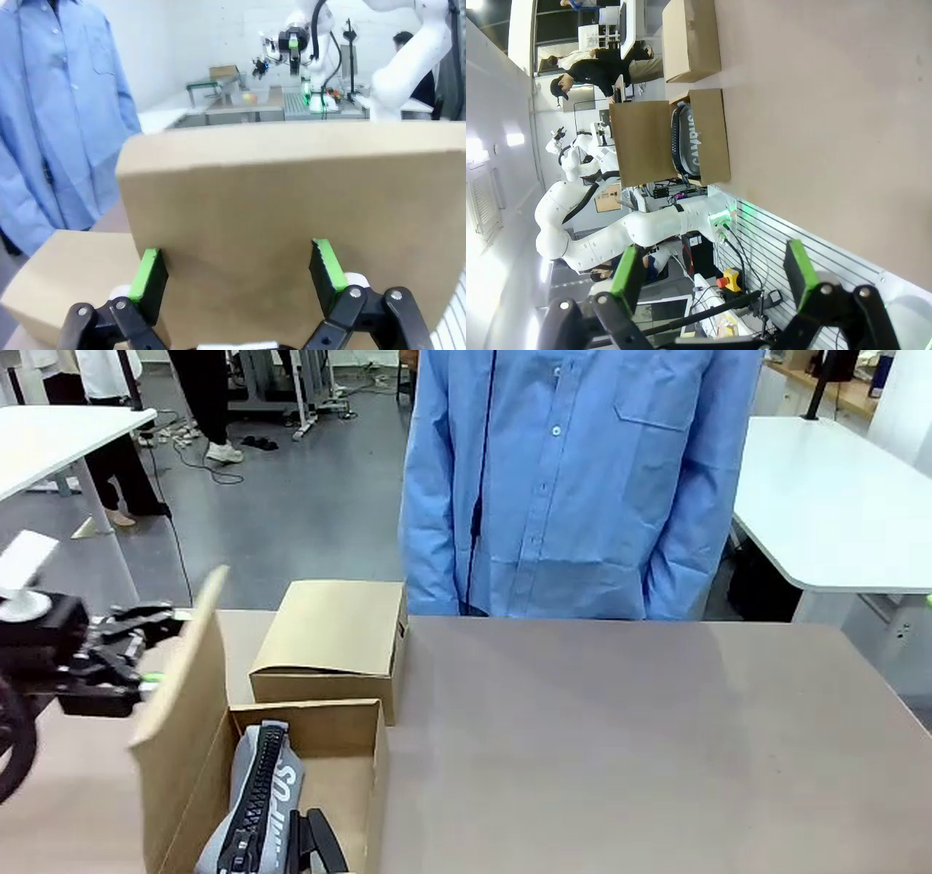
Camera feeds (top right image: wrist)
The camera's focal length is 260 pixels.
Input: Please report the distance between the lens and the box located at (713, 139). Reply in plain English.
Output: Seen from the camera, the box located at (713, 139) lies at a depth of 66.9 cm.
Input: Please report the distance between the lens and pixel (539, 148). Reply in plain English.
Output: Seen from the camera, pixel (539, 148) lies at a depth of 516.6 cm.
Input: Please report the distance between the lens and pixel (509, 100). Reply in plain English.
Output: Seen from the camera, pixel (509, 100) lies at a depth of 348.9 cm.
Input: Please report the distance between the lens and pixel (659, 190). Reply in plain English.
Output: Seen from the camera, pixel (659, 190) lies at a depth of 250.2 cm.
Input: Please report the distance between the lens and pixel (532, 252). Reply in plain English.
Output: Seen from the camera, pixel (532, 252) lies at a depth of 360.5 cm.
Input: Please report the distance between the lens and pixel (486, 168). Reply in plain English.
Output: Seen from the camera, pixel (486, 168) lies at a depth of 246.0 cm.
